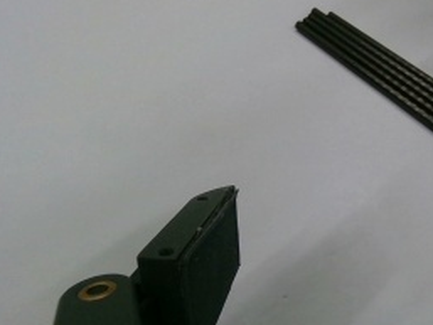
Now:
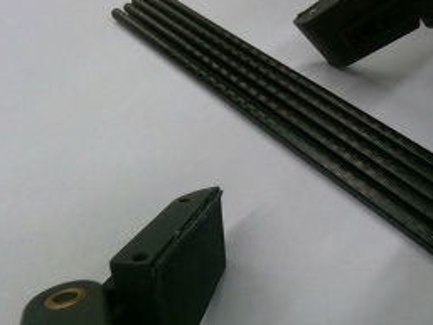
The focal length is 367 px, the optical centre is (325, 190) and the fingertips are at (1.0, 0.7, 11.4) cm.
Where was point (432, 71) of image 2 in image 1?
out of view
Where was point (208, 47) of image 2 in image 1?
[371, 57]
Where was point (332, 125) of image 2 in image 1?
out of view
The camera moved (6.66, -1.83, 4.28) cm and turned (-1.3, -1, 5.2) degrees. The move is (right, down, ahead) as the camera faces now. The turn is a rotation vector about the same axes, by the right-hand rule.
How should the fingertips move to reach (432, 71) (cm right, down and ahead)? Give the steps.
Same point in image 1: out of view, so can't triangulate
Depth by eye ≈ 15.0 cm
Right of the camera = (x - centre x) · depth / focal length = (432 - 325) · 15.0 / 367 = 4.4 cm
Down from the camera = (y - centre y) · depth / focal length = (71 - 190) · 15.0 / 367 = -4.9 cm
From the fingertips = (right, down, depth) - fingertips = (4.4, -4.9, 15.0) - (1.0, 0.7, 11.4) = (3.4, -5.6, 3.6) cm
Between the fingers? no
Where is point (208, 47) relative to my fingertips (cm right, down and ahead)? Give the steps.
Same point in image 1: (371, 57)
Lens distortion: small
Corrected for the turn = (371, 57) rotated by (1.3, 1, -5.2) degrees = (365, 43)
Parallax in x = 365 - 208 = 157 px
Pixels from centre = 365 - 325 = 40 px
Depth = (focal length · move right - pixels from centre · move ahead) / parallax = (367 · 6.66 - 40 · 4.28) / 157 = (2444.22 - 171.2) / 157 = 2273.02 / 157 = 14.5 cm
Right of the camera = (x - centre x) · depth / focal length = (208 - 325) · 14.5 / 367 = -4.6 cm
Down from the camera = (y - centre y) · depth / focal length = (47 - 190) · 14.5 / 367 = -5.6 cm
From the fingertips = (right, down, depth) - fingertips = (-4.6, -5.6, 14.5) - (1.0, 0.7, 11.4) = (-5.6, -6.3, 3.1) cm
Between the fingers? no
